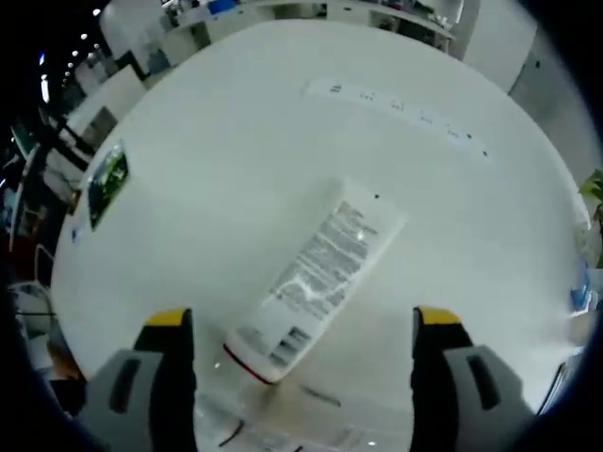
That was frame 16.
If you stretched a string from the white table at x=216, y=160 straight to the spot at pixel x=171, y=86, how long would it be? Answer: 334 millimeters
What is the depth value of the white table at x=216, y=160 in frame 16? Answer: 181 millimeters
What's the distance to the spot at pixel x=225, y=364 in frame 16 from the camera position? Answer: 114 millimeters
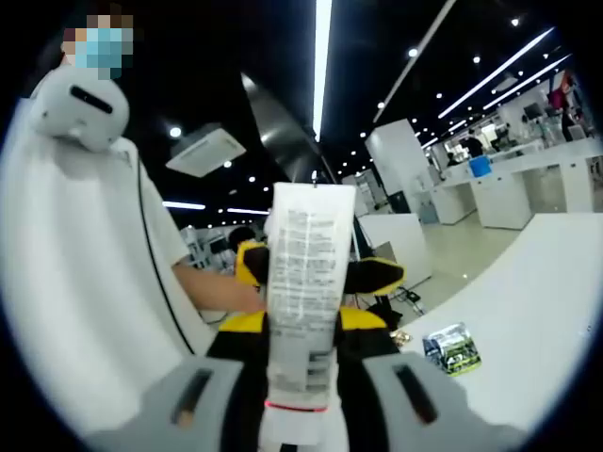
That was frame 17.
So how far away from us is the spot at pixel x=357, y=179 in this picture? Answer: 5435 millimeters
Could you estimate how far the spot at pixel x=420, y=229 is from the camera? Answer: 1790 millimeters
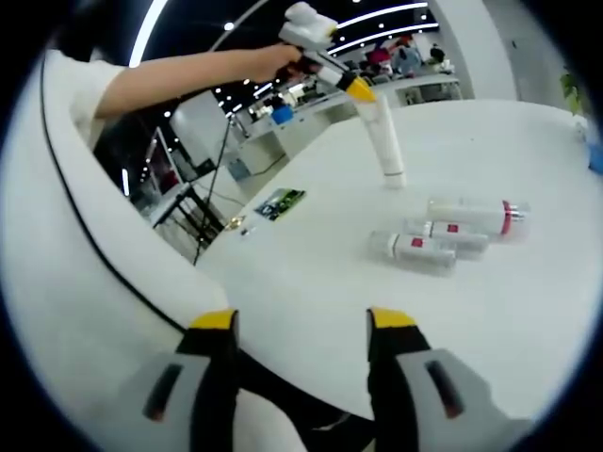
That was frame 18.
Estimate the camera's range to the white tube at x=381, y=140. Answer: 303 millimeters
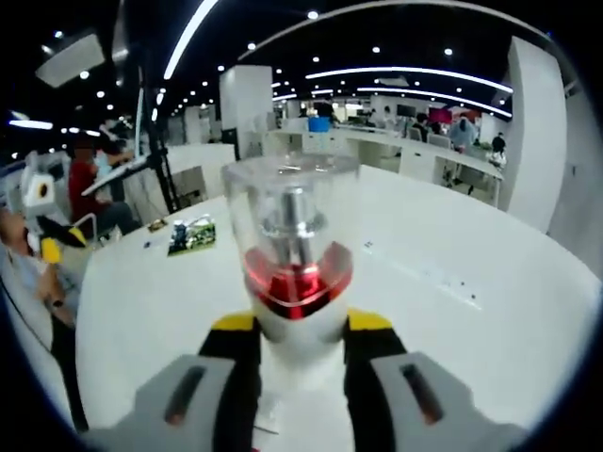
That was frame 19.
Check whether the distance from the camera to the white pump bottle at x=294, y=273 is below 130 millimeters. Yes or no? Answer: Yes
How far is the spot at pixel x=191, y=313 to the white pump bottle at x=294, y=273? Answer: 256 millimeters
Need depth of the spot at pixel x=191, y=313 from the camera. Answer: 231 millimeters
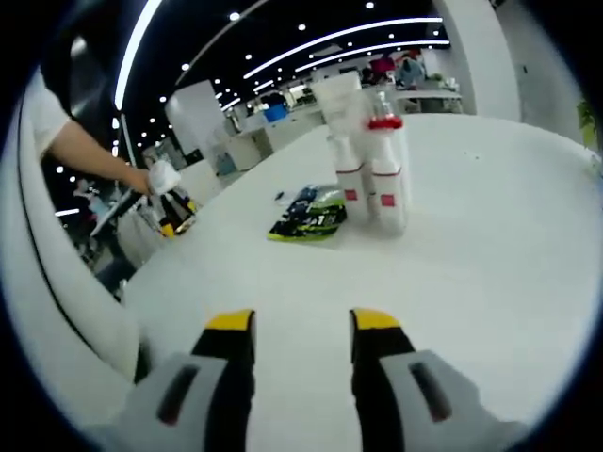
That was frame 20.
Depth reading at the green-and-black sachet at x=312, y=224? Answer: 288 millimeters
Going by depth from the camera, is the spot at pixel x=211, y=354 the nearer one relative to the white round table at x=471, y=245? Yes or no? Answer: Yes
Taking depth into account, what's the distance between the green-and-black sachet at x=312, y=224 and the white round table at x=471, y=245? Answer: 217 millimeters
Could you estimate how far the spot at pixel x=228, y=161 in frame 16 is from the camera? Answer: 179 millimeters
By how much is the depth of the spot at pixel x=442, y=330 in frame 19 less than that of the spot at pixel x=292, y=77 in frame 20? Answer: 4189 millimeters
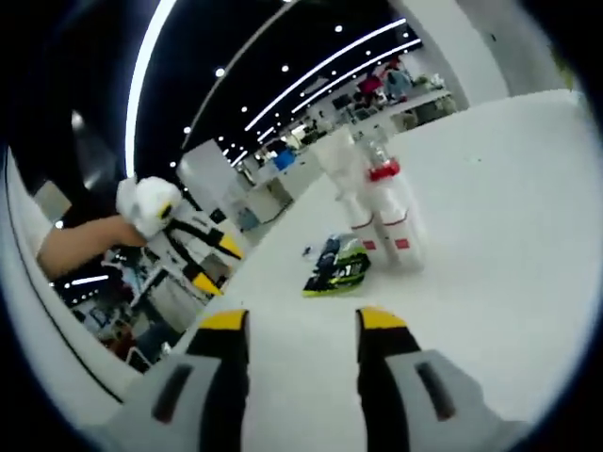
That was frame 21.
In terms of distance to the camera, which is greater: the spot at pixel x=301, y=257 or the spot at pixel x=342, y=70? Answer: The spot at pixel x=342, y=70
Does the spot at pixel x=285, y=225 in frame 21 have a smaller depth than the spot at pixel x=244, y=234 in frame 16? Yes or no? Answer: No
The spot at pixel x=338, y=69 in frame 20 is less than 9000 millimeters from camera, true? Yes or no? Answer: Yes
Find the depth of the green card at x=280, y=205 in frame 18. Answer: 546 millimeters
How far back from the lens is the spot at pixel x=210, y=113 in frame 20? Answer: 3655 millimeters
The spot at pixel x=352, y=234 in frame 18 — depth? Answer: 322 millimeters
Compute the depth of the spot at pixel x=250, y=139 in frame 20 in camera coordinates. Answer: 3460 millimeters
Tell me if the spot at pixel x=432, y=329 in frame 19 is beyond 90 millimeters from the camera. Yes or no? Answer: Yes
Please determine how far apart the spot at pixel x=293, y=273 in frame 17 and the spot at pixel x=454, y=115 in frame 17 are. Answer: 6744 millimeters
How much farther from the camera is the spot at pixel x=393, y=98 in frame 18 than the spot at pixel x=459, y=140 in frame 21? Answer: 1381 millimeters
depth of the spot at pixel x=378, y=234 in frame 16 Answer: 144 millimeters
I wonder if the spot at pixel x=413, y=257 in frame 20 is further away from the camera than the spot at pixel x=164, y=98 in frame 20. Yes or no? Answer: No
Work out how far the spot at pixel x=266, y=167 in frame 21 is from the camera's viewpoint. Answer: 3440 millimeters
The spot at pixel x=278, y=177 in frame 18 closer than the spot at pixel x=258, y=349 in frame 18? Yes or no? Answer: No
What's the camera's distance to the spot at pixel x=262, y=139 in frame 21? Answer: 5150 millimeters
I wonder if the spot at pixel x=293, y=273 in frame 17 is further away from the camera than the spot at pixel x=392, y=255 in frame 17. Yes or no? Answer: No
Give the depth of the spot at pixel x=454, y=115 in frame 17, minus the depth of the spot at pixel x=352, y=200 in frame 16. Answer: 3734 millimeters
